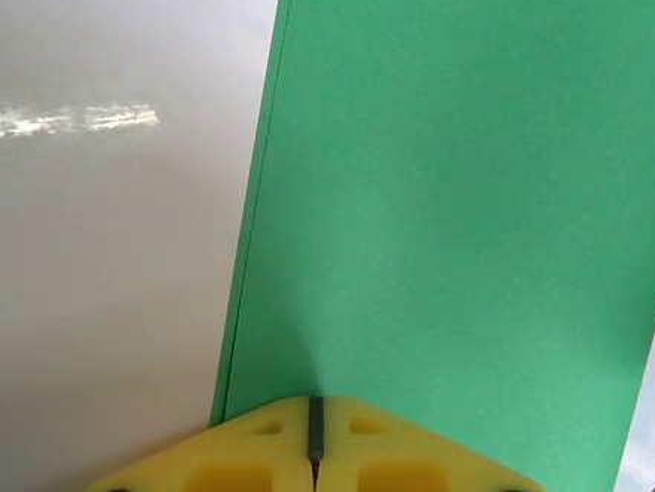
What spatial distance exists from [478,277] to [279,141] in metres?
0.050

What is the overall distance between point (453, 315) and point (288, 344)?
0.035 meters

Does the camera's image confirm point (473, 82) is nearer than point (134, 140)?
No

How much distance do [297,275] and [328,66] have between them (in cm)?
3.0

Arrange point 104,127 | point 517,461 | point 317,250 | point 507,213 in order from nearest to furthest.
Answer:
point 104,127 → point 317,250 → point 507,213 → point 517,461

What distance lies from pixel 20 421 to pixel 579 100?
107 mm

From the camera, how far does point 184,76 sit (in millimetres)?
67

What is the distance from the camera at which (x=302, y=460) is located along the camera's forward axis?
7.1 centimetres

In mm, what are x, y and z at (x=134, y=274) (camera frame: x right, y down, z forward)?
(-23, 3, 69)

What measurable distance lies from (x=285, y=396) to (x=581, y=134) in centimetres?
7.6

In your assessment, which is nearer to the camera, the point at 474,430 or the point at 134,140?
the point at 134,140

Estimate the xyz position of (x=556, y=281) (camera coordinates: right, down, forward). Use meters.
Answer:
(0.047, 0.007, 0.122)

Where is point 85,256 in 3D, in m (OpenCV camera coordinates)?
(-0.027, 0.001, 0.064)

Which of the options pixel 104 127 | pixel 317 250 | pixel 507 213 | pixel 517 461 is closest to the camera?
pixel 104 127

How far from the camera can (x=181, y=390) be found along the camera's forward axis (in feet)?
0.256

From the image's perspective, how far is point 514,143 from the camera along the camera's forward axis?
0.346ft

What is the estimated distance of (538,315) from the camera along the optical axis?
12.2 centimetres

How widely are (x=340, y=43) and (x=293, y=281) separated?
1.35 inches

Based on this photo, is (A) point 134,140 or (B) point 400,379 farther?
(B) point 400,379

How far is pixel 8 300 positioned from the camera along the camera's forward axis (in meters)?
0.060

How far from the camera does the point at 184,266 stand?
0.241 ft

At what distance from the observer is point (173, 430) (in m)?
0.079

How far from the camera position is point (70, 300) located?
65 millimetres
